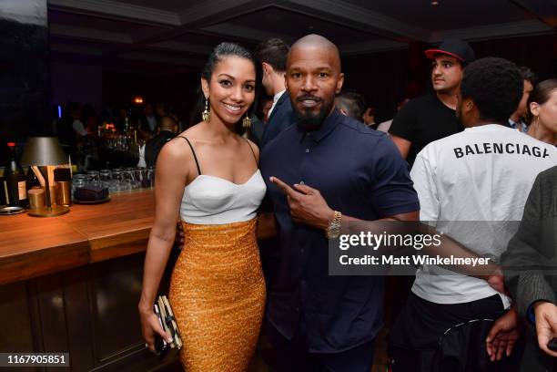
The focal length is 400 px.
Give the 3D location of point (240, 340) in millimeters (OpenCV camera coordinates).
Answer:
(-162, 662, 1717)

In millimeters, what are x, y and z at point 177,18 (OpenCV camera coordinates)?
(-2191, -3606, 8633)

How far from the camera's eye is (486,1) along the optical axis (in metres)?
7.44

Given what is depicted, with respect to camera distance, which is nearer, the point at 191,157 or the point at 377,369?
the point at 191,157

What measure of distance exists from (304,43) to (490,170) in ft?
2.85

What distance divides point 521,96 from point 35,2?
3.99 m

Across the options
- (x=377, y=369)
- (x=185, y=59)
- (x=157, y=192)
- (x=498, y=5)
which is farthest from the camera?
(x=185, y=59)

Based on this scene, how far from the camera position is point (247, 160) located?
1743 millimetres

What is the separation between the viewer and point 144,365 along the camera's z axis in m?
2.36

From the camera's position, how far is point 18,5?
3561 mm

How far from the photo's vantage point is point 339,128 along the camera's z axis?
4.91ft

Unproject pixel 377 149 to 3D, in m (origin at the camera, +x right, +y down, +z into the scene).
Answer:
(0.35, -0.13, 1.41)

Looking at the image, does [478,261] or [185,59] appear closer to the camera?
[478,261]

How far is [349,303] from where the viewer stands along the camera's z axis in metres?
1.48

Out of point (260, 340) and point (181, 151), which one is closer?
point (181, 151)

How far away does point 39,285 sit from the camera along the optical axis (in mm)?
1924

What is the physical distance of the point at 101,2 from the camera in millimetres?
7430

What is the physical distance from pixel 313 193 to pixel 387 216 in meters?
0.28

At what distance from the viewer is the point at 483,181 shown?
157cm

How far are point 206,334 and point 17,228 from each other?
3.79ft

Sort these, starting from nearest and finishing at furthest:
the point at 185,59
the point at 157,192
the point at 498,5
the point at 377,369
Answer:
the point at 157,192 < the point at 377,369 < the point at 498,5 < the point at 185,59

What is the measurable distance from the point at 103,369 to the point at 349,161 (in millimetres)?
1805

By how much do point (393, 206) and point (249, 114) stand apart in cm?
89
